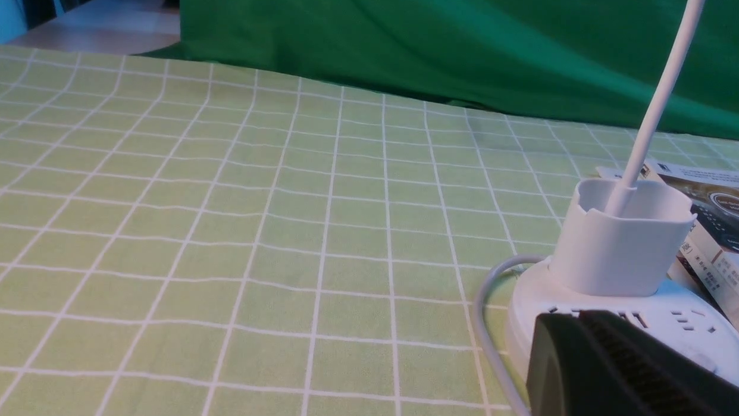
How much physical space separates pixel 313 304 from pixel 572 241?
6.46 inches

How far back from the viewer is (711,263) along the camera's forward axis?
367 millimetres

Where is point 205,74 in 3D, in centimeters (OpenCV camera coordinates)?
(-19.4, -15.8, 64.2)

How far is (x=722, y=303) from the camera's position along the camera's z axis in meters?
0.350

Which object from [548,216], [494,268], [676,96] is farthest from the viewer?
[676,96]

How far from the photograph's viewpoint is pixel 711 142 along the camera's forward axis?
0.624m

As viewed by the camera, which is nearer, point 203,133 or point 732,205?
point 732,205

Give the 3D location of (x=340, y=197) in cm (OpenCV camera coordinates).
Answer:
(-2.5, -0.9, 45.3)

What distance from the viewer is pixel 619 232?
11.88 inches

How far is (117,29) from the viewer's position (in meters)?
0.762

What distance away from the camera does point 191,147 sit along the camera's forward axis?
501 millimetres

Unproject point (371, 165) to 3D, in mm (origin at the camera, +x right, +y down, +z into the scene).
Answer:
(2, -40, 504)

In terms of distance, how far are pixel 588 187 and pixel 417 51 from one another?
1.146ft

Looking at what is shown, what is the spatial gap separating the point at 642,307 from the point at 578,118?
0.359 m

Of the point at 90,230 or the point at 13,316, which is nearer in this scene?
the point at 13,316

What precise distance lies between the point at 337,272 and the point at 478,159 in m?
0.228

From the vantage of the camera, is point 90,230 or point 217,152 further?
point 217,152

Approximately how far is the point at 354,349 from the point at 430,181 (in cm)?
21.4

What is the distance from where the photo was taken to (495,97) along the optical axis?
631mm

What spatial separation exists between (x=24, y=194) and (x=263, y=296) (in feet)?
0.718

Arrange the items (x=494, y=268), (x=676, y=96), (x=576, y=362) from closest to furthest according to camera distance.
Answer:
(x=576, y=362) < (x=494, y=268) < (x=676, y=96)

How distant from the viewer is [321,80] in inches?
26.06

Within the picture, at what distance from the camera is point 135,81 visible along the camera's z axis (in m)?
0.608
